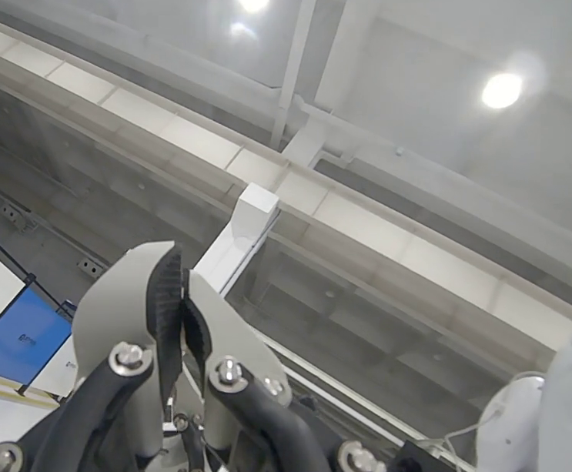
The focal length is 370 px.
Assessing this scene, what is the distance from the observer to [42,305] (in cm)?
331.5

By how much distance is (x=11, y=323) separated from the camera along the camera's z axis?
2.978 meters

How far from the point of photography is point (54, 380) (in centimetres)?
415.3

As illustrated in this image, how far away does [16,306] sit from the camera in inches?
116.46
